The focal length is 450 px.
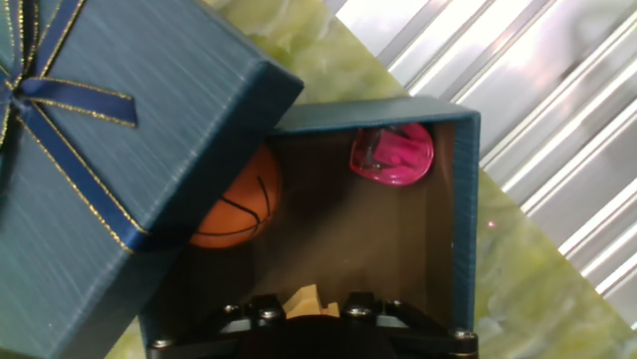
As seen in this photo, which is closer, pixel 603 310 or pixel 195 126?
pixel 195 126

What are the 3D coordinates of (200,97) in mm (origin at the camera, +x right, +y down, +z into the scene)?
(-38, -24, 140)

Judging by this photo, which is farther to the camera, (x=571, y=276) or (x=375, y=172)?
(x=571, y=276)

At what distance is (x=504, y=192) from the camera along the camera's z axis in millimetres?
264

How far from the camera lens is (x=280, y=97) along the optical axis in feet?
0.495

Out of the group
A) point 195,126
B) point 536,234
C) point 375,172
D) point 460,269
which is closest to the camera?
point 195,126

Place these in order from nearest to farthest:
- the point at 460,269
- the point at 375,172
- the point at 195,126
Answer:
the point at 195,126 → the point at 460,269 → the point at 375,172

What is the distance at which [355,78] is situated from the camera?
0.241 meters

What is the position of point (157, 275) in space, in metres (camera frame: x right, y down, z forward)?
(-0.064, 0.039, 0.177)

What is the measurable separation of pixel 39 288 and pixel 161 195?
65 millimetres

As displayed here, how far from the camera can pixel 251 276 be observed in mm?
269

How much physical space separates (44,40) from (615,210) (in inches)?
12.03

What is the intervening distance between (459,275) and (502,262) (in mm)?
74

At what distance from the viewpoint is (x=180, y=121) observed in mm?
143

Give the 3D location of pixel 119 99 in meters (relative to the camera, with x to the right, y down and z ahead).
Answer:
(-0.068, -0.026, 0.152)

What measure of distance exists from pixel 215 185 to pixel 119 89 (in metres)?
0.045

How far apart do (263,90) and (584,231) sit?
9.06 inches

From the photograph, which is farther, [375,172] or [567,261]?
[567,261]

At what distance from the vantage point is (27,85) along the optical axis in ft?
0.545

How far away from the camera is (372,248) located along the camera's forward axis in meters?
0.267

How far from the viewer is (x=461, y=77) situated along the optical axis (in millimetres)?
245

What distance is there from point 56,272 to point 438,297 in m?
0.188

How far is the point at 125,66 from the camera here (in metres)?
0.151
